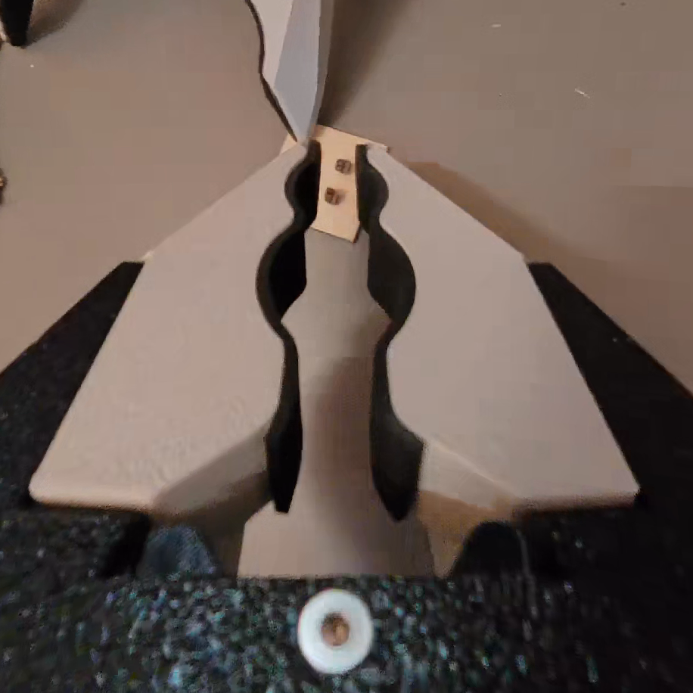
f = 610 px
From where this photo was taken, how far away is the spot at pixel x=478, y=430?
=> 7.5 cm
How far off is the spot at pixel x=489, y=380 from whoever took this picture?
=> 8.0 cm
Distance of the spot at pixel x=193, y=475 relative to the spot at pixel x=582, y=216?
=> 14.4 cm
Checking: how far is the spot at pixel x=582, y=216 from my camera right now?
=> 17.4 cm
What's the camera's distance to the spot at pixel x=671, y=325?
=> 17.1 cm
